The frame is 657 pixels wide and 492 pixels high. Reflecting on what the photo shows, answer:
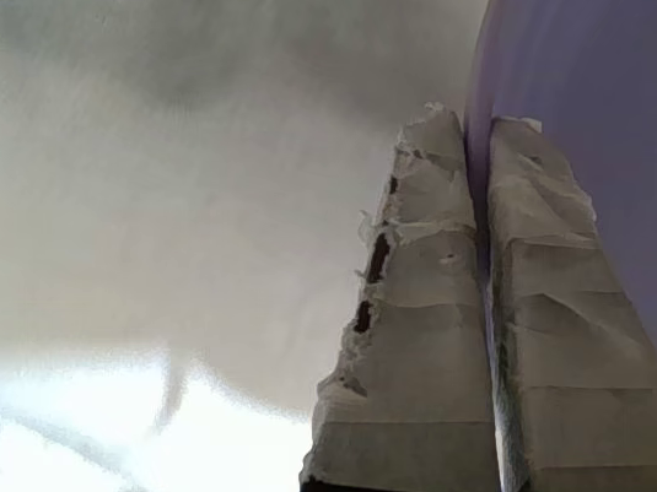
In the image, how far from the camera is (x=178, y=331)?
259mm

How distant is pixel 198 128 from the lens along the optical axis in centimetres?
18.9

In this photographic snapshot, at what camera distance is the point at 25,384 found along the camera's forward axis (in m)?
0.282

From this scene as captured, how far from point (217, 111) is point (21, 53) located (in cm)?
4.3

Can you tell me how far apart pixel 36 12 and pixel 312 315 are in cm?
11.5

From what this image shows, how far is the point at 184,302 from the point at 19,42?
0.094m

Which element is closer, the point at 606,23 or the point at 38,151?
the point at 606,23

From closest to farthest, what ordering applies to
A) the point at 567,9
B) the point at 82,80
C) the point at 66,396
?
the point at 567,9 → the point at 82,80 → the point at 66,396

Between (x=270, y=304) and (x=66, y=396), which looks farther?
(x=66, y=396)

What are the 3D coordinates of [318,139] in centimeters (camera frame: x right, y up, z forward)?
(-0.2, 2.6, 19.3)

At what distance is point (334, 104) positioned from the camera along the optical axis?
19.0cm

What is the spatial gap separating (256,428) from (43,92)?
152 mm

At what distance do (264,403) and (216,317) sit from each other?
0.056 m

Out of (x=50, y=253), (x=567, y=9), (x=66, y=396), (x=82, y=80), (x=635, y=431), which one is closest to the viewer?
(x=635, y=431)

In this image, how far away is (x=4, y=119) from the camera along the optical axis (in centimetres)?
18.7

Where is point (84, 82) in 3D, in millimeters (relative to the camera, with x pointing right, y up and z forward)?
(-54, 37, 181)

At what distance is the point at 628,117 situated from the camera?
0.535ft

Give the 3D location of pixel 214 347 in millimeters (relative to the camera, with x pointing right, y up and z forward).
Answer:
(-35, -32, 265)

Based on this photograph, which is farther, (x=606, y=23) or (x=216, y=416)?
(x=216, y=416)

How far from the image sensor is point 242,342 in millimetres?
262

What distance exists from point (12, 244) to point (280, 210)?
77mm

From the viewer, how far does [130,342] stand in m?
0.267

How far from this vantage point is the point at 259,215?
20.6 centimetres
